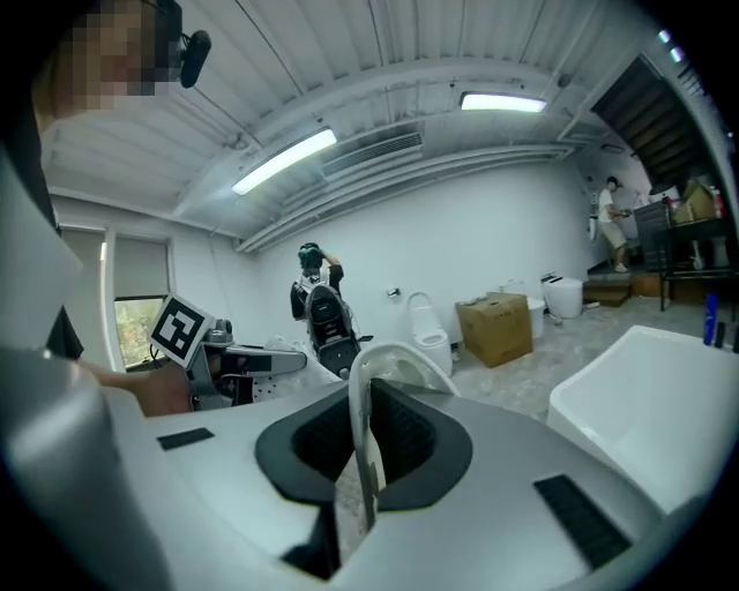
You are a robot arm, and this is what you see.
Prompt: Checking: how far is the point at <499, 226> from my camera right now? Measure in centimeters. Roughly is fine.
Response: 221 cm

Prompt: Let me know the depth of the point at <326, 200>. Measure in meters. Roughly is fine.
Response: 2.24 m

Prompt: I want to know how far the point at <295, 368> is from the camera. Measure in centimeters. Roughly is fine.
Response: 21 cm

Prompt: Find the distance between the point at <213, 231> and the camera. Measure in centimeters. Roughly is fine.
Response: 207 cm

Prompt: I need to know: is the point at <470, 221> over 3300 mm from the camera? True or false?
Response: false

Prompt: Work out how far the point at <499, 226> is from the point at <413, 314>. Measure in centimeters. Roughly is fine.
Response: 193 cm

